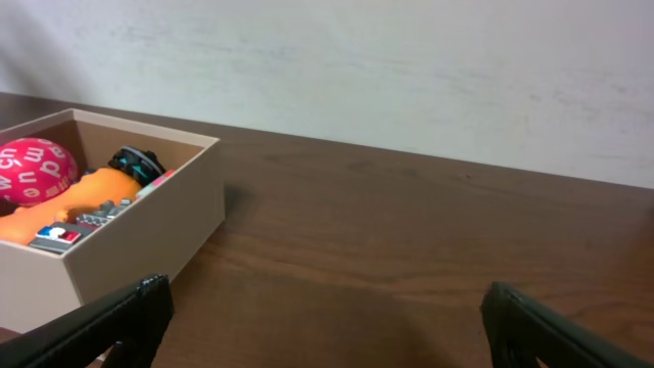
I need the distance between the fingertips and the box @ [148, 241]. Report lengths in centimeters. No need to be exact. Leave out the unit. 21
From the tips of the fingers, how far is it to the red ball? Report lengths in centimeters. No need to be exact. Leave out the unit. 32
